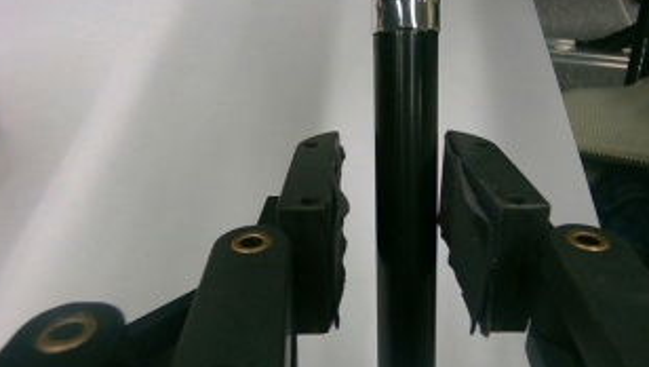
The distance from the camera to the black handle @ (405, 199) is 3.4 inches.
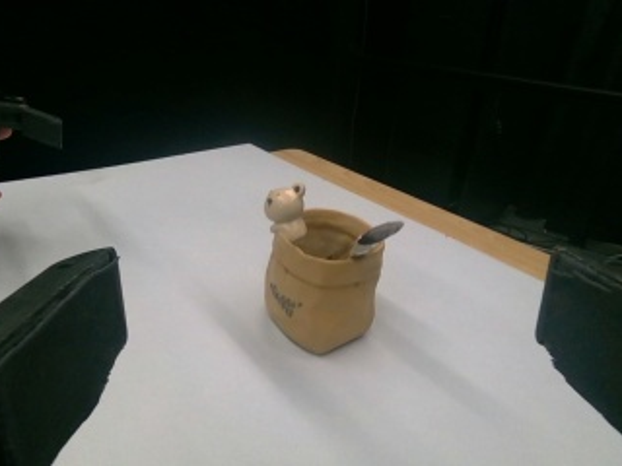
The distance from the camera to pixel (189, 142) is 42.6 inches.
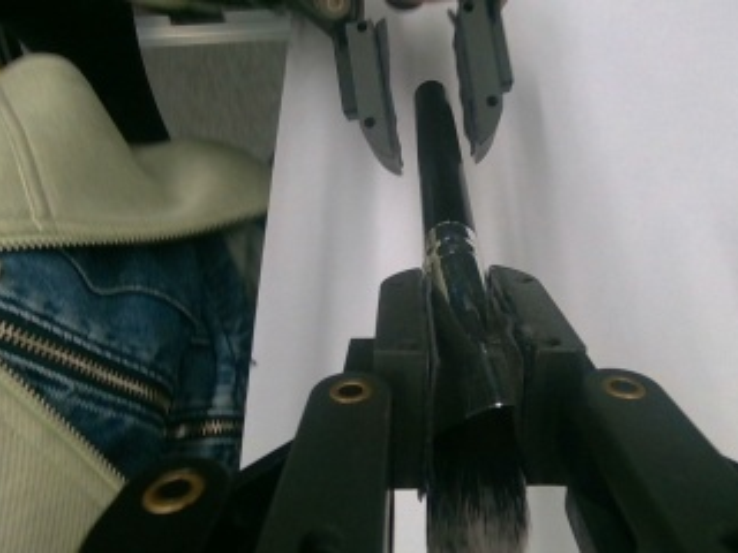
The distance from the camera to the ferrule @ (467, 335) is 3.0 inches.
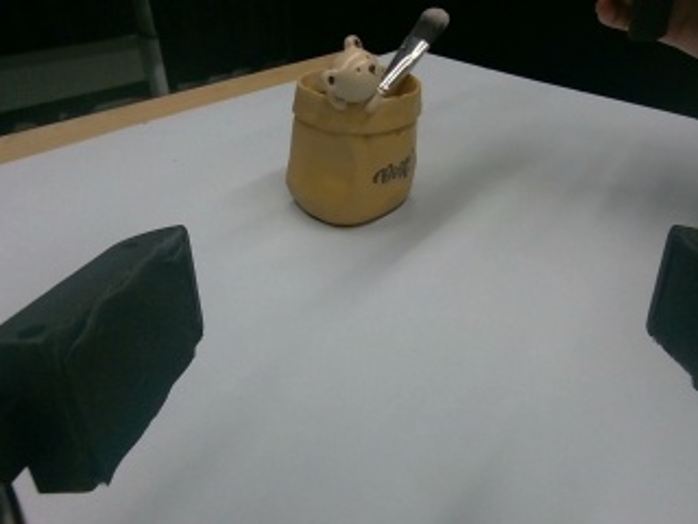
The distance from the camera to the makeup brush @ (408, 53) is 11.6 inches.
